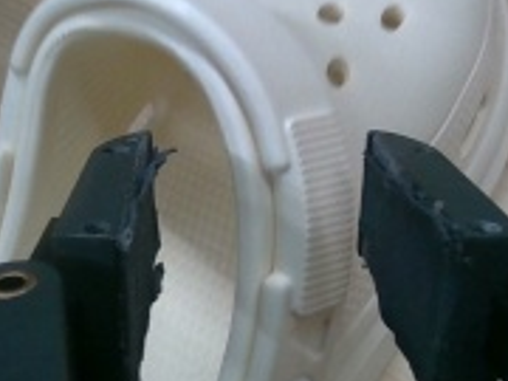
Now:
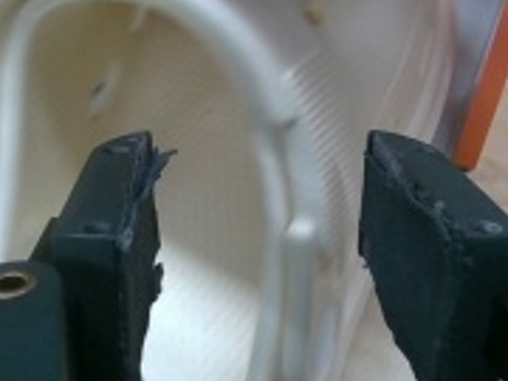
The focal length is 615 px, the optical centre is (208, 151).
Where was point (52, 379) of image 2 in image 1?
on the gripper
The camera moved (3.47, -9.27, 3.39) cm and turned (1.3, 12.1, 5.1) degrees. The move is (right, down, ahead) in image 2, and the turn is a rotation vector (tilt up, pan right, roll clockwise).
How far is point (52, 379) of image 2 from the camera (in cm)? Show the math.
Same point in image 1: it moves with the camera, so can't triangulate
Estimated depth: about 5.7 cm
